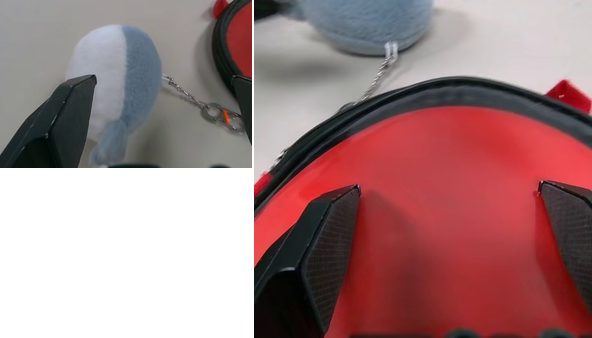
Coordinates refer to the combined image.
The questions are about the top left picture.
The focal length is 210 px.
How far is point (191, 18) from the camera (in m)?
0.22
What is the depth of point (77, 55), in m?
0.14
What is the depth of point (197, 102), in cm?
16.7
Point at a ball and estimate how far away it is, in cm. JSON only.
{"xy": [113, 74], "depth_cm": 12.3}
